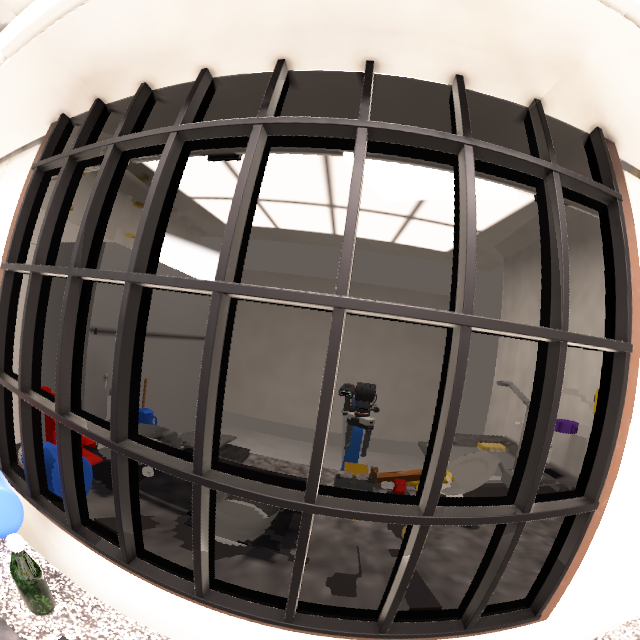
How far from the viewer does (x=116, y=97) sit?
51.8cm

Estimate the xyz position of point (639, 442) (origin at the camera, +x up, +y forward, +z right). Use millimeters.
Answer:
(-283, 389, 737)

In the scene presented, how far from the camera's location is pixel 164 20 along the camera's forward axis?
0.317 metres

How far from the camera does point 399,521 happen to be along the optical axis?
0.358 metres

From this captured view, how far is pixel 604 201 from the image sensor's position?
384 mm

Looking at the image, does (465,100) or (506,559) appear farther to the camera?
(465,100)

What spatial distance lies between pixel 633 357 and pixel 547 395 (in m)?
0.237

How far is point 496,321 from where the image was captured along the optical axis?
1.209 feet

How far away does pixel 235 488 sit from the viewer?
38.5 centimetres

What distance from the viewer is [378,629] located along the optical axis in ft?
1.141

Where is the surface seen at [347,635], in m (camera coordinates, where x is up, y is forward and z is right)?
(-0.567, 0.341, 0.049)

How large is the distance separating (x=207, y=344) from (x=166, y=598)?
764 mm

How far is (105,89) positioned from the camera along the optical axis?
478 millimetres

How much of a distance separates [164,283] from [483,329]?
464 millimetres

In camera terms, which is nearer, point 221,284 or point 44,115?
point 221,284

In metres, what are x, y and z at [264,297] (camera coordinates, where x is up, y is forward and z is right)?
(0.030, 0.403, -0.074)

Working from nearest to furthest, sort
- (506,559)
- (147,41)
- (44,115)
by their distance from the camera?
1. (506,559)
2. (147,41)
3. (44,115)

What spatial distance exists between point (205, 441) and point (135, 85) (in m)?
0.793

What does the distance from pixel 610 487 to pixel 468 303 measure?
0.496 m

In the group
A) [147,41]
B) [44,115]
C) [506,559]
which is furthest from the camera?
[44,115]

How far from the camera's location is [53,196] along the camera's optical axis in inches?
19.03

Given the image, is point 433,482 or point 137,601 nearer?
point 433,482

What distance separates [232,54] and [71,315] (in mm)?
605
